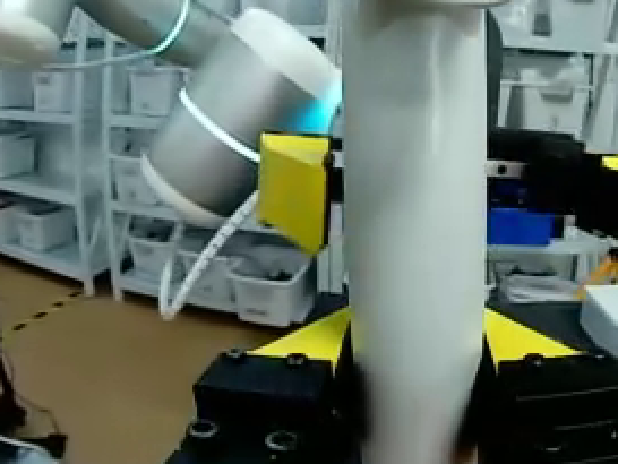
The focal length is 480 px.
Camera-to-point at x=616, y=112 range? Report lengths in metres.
1.56
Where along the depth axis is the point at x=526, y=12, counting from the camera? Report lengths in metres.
1.62
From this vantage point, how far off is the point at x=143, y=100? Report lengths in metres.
2.18
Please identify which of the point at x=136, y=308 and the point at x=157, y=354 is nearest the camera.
point at x=157, y=354
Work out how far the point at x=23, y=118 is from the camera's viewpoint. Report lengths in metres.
2.35
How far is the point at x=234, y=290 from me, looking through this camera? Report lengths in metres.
2.07
